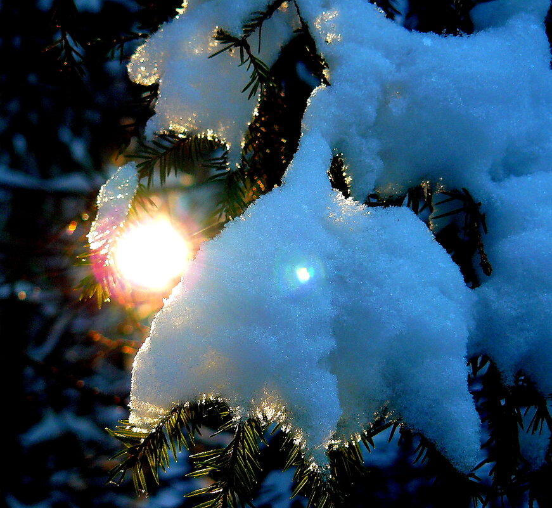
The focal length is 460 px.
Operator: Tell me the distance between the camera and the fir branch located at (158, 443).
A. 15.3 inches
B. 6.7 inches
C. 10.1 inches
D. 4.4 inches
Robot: C
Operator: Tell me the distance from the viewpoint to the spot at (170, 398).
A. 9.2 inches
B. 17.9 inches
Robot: A
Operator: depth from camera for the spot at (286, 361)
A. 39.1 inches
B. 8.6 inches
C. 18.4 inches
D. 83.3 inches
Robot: B
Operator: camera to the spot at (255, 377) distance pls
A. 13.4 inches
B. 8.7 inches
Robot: B
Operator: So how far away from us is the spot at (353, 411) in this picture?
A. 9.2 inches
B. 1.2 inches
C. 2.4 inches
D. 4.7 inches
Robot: A
